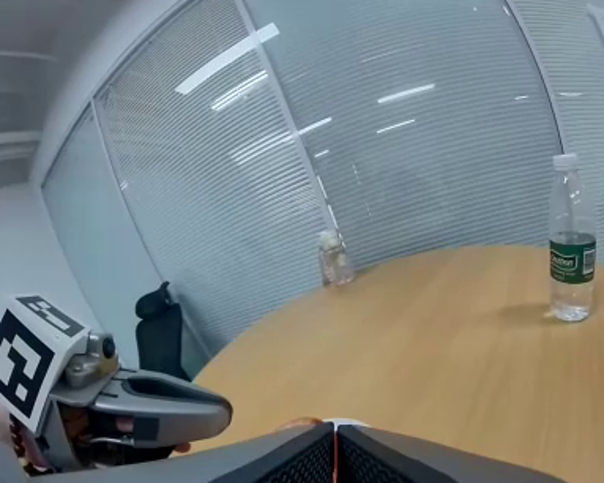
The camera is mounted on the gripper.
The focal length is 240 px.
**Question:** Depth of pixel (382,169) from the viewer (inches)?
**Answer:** It's roughly 36.2 inches from the lens.

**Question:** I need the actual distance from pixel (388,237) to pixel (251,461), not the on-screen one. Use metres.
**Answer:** I get 0.971 metres.

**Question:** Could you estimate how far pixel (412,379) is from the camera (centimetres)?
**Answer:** 25.3 centimetres.

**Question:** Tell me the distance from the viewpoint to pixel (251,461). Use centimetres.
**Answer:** I'd estimate 5.5 centimetres.

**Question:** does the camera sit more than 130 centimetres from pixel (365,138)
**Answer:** no

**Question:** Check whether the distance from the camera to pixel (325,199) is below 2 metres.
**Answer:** yes

